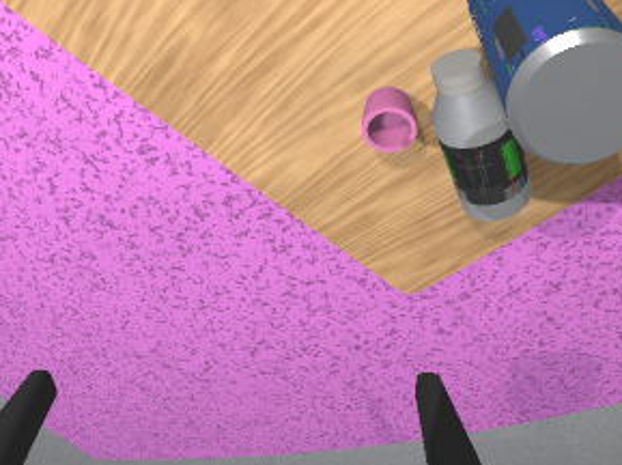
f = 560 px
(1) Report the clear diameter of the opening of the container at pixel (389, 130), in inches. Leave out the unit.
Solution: 1
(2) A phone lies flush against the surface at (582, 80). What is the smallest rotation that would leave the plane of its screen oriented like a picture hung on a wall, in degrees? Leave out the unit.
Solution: 90
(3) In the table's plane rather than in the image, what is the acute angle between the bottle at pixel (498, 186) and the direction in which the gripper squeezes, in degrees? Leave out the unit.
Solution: 68
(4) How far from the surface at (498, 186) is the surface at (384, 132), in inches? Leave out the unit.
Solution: 3
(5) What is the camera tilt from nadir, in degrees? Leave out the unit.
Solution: 46
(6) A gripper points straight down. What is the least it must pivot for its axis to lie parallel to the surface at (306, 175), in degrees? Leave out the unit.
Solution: 90
